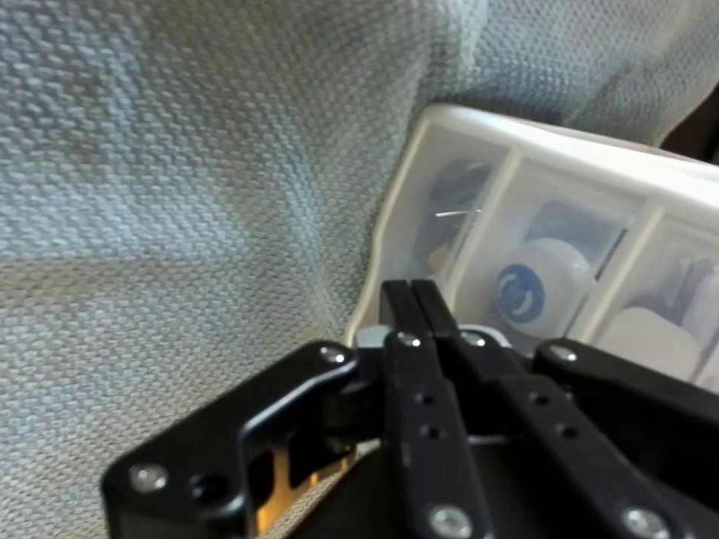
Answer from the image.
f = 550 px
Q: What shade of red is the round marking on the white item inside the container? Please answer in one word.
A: Blue.
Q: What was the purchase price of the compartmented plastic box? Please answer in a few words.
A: The photo cannot show that.
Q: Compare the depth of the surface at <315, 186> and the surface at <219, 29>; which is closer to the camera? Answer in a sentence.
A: The surface at <219, 29> is nearer the lens.
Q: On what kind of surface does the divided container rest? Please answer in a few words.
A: On a woven grey fabric.
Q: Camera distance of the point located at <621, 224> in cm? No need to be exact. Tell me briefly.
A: Maybe 18 cm.
